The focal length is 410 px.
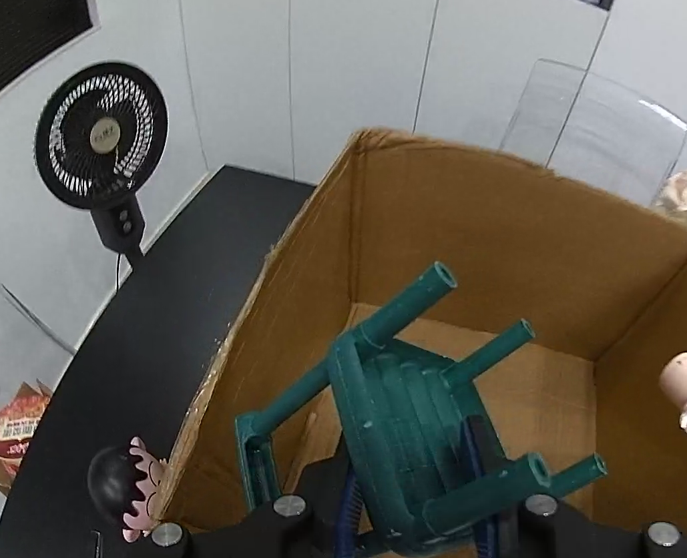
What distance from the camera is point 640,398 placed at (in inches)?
10.58

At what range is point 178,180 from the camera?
1.528 m

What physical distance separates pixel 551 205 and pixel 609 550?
25.5 cm

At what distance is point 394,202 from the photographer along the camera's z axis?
1.023ft

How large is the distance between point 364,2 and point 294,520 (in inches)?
45.96

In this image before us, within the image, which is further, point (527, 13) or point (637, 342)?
point (527, 13)

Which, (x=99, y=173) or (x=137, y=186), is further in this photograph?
(x=137, y=186)

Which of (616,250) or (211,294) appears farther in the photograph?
(211,294)

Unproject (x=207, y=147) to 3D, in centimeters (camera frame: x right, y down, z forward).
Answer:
(-54.9, -52.0, 151.0)

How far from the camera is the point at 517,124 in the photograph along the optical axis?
83.6cm

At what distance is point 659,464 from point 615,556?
251mm

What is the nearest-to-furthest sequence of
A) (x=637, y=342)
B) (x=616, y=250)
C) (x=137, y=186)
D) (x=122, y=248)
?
(x=616, y=250), (x=637, y=342), (x=137, y=186), (x=122, y=248)

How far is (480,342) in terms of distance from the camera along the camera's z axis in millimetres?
395

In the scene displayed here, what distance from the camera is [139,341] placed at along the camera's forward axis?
420 mm

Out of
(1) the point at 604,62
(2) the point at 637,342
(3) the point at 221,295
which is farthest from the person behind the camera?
(1) the point at 604,62

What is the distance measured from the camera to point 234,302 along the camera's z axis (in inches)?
17.76

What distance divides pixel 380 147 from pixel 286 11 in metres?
1.028

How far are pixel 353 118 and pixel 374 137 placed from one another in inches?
40.46

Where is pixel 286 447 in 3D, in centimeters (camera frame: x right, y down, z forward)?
(-4.9, 13.3, 30.8)

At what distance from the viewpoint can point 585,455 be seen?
315 millimetres

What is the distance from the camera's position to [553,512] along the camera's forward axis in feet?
0.215

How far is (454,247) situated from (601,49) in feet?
2.922

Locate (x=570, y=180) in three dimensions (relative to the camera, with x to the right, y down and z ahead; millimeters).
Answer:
(152, -72, 246)
